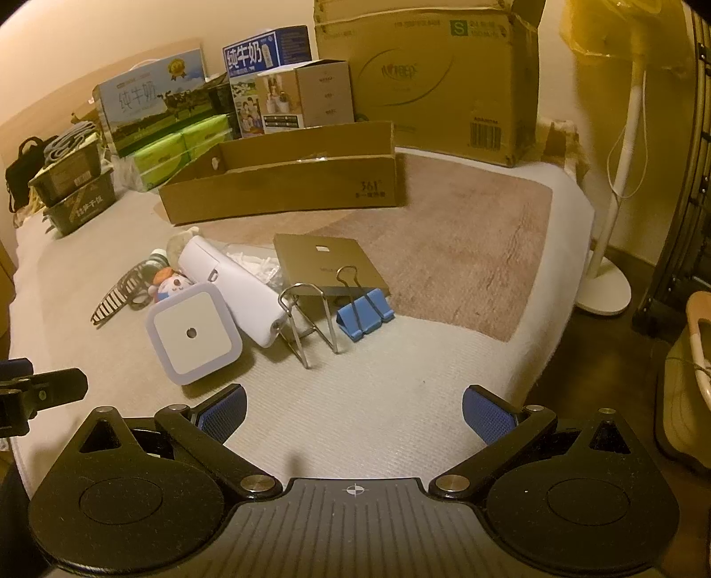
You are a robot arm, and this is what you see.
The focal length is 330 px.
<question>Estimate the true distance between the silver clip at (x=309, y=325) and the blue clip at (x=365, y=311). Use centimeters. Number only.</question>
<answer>5.0</answer>
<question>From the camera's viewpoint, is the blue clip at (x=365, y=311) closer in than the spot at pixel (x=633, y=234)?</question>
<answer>yes</answer>
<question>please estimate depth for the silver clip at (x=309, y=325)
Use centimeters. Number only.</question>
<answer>27.2</answer>
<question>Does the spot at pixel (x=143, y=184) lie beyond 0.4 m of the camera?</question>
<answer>yes</answer>
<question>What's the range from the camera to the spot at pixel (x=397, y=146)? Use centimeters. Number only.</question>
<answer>58.7</answer>
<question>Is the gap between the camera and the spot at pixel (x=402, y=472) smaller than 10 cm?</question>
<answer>no</answer>
